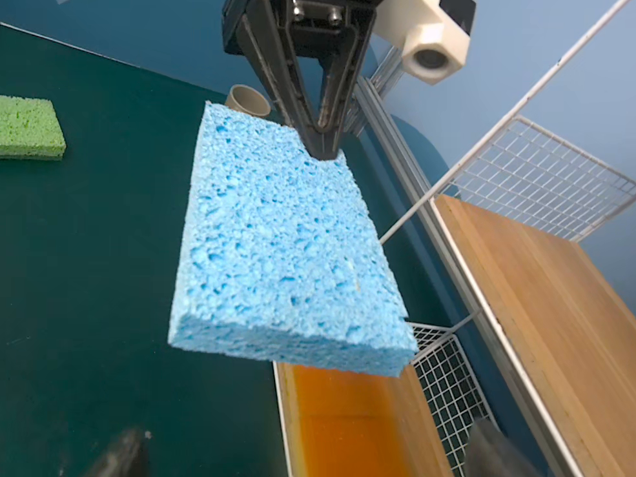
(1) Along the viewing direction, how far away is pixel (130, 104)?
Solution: 571 millimetres
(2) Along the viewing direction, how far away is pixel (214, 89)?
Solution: 737 millimetres
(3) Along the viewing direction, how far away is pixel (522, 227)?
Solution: 361 millimetres
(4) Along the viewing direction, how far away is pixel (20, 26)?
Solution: 587 millimetres
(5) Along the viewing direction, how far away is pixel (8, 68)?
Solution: 491 millimetres
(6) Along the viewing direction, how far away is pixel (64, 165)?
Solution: 456 millimetres
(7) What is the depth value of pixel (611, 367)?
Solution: 289 millimetres
